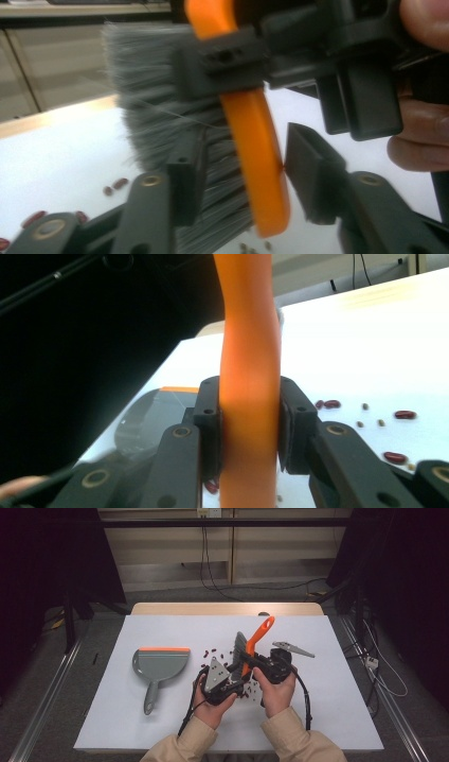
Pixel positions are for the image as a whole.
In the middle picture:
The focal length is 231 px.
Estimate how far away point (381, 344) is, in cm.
26.9
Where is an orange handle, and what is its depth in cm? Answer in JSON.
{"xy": [249, 360], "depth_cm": 8.1}
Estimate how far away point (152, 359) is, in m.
1.272
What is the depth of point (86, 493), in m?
0.052
